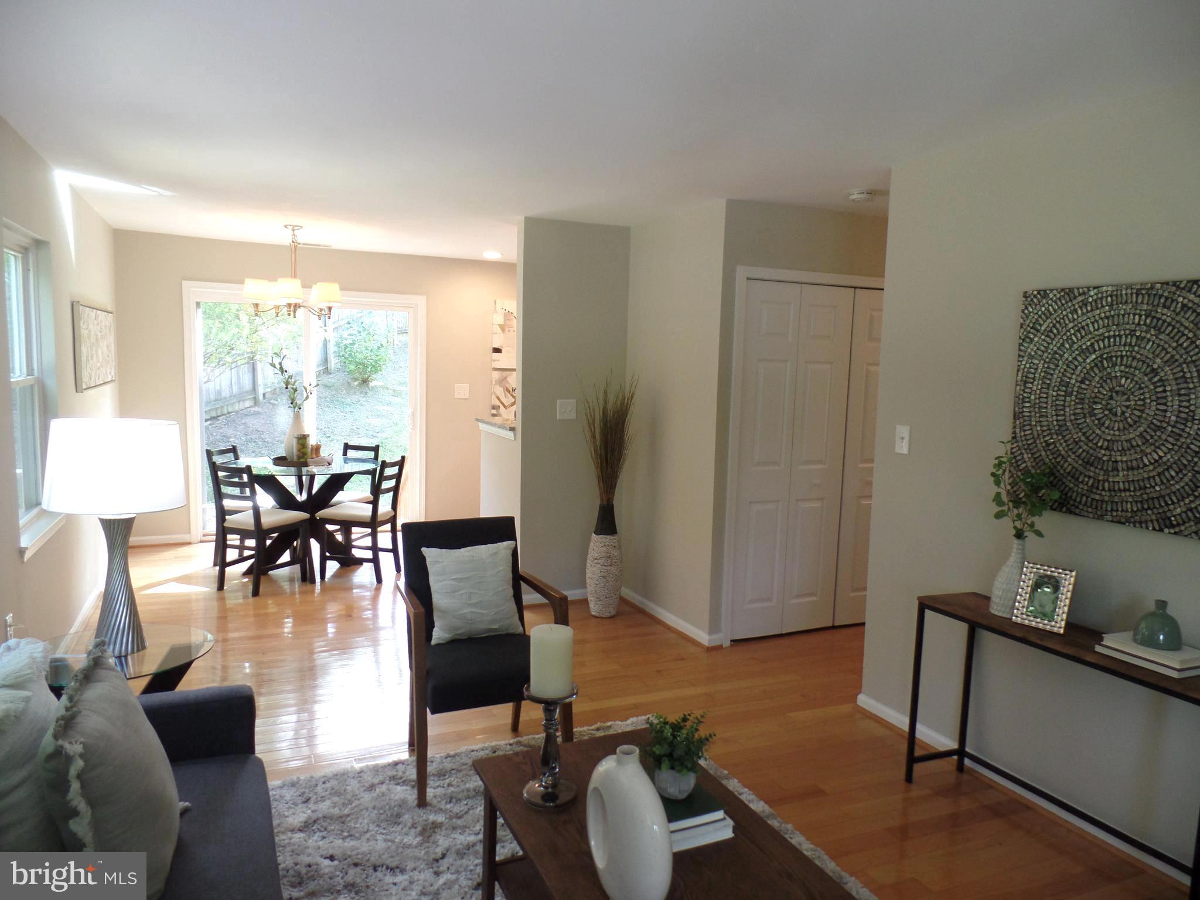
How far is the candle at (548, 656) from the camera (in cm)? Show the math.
Endpoints: (551, 624), (551, 698)
Real size: about 18.5 cm
Apparent size = 698 - 624 = 74 px
Focal length: about 800 px
Distance from the camera = focal length * real size / apparent size = 800 * 18.5 / 74 = 200.0 cm
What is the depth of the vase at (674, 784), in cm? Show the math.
Endpoints: (653, 781), (696, 781)
Real size: about 10.5 cm
Apparent size = 696 - 653 = 43 px
Distance from the camera = focal length * real size / apparent size = 800 * 10.5 / 43 = 195.3 cm
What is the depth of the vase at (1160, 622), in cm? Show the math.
Endpoints: (1158, 599), (1158, 650)
Real size: about 15.0 cm
Apparent size = 650 - 599 = 51 px
Distance from the camera = focal length * real size / apparent size = 800 * 15.0 / 51 = 235.3 cm
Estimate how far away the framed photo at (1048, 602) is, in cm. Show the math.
Endpoints: (1050, 566), (1036, 628)
Real size: about 21.3 cm
Apparent size = sqrt((1050 - 1036)^2 + (628 - 566)^2) = 64 px
Distance from the camera = focal length * real size / apparent size = 800 * 21.3 / 64 = 266.2 cm
